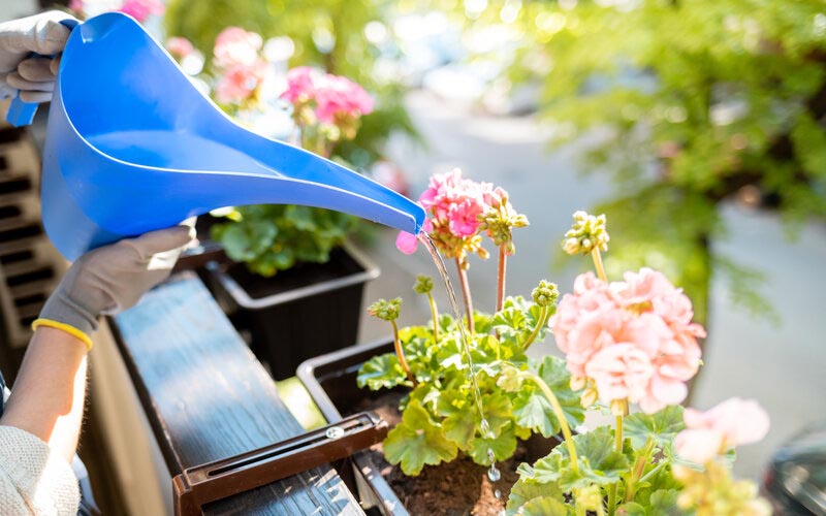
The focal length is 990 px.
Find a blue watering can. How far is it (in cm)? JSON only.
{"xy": [169, 149], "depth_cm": 95.8}
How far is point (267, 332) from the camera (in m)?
1.18
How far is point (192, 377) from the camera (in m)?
1.03
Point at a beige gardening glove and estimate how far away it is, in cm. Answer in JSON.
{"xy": [113, 280], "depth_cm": 95.1}
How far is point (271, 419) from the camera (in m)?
0.95
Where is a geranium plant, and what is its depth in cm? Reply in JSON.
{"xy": [489, 346], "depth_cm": 88.5}
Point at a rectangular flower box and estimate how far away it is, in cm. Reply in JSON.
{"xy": [294, 307], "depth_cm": 117.1}
